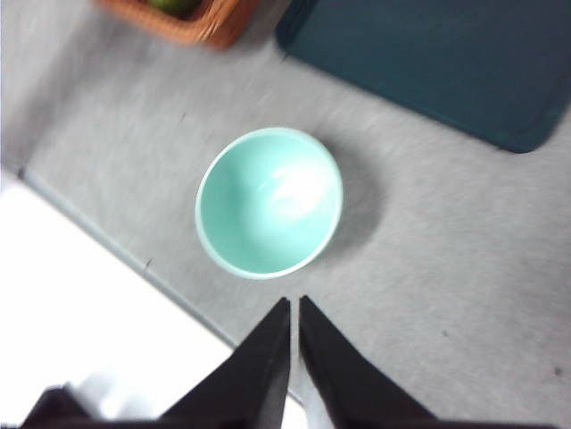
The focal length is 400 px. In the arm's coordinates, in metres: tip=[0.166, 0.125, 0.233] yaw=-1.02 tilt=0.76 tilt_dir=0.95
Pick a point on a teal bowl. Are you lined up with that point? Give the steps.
Teal bowl: pixel (270, 196)
Where the gripper would land if it went straight down: (386, 332)
Gap right in the picture ≈ -0.096 m
Gap up in the picture ≈ 0.120 m
Picture right, in the arm's axes = (cos(yaw), sin(yaw)) = (cos(-1.02), sin(-1.02)) = (0.523, -0.852)
Picture up, in the arm's axes = (-sin(yaw), cos(yaw)) = (0.852, 0.523)
Move = gap right × picture right + gap up × picture up = -0.096 × (0.523, -0.852) + 0.120 × (0.852, 0.523) = (0.052, 0.145) m
Goal = tip + move = (0.166, 0.125) + (0.052, 0.145) = (0.218, 0.270) m
Distance to move = √(0.052² + 0.145²) = 0.154 m
Lined up (within 0.02 m)? 0.154 ≥ 0.02, so no
